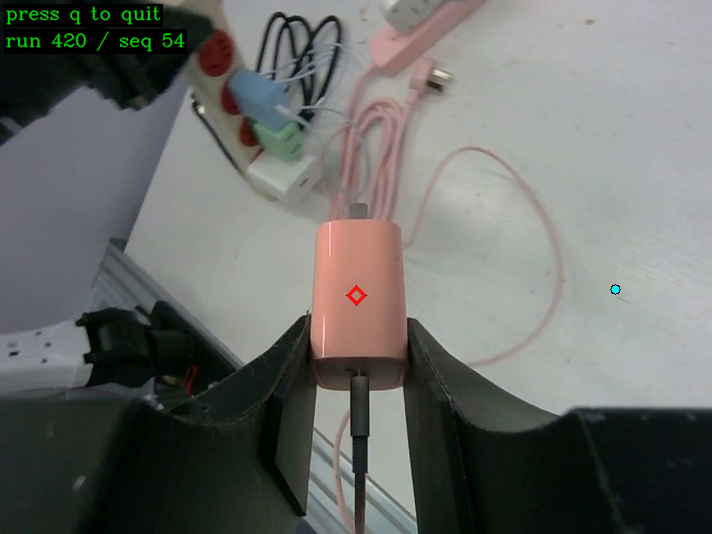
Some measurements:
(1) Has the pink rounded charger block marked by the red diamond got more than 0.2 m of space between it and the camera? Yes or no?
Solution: no
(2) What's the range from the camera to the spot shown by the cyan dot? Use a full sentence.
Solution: The spot shown by the cyan dot is at a depth of 0.358 m.
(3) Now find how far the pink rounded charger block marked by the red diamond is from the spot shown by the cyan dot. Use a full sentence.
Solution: The 3D distance between the spot shown by the cyan dot and the pink rounded charger block marked by the red diamond comes to 0.318 m.
